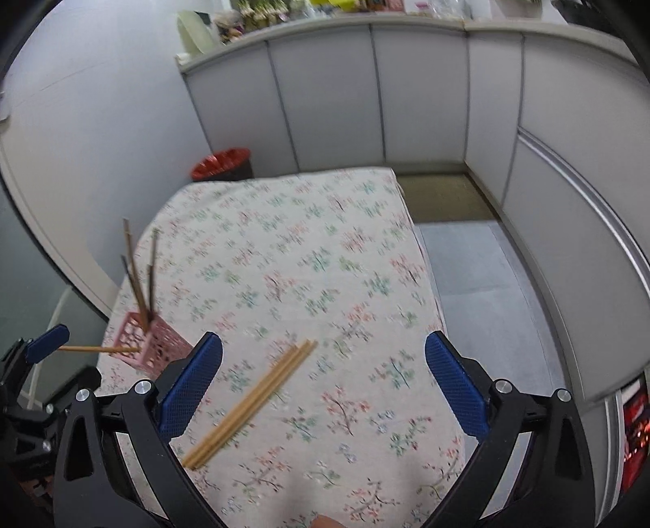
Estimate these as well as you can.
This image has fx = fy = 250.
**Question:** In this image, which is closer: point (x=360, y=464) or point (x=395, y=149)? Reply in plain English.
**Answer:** Between point (x=360, y=464) and point (x=395, y=149), the one more in the foreground is point (x=360, y=464).

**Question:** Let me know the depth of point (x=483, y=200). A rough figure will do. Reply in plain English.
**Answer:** In camera coordinates, point (x=483, y=200) has a depth of 922 mm.

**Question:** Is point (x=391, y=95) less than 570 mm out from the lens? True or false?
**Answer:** false

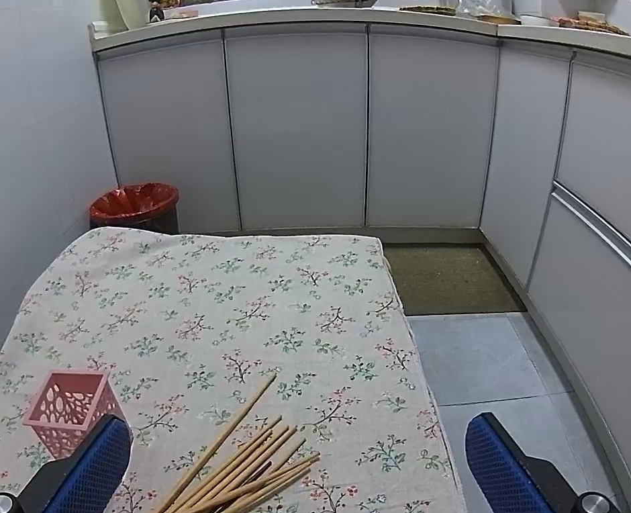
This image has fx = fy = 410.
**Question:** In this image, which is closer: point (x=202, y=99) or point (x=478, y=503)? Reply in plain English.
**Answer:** Between point (x=202, y=99) and point (x=478, y=503), the one more in the foreground is point (x=478, y=503).

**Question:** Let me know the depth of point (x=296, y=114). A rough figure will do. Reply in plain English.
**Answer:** In camera coordinates, point (x=296, y=114) has a depth of 1160 mm.

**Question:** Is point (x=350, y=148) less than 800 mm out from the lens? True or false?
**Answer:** false

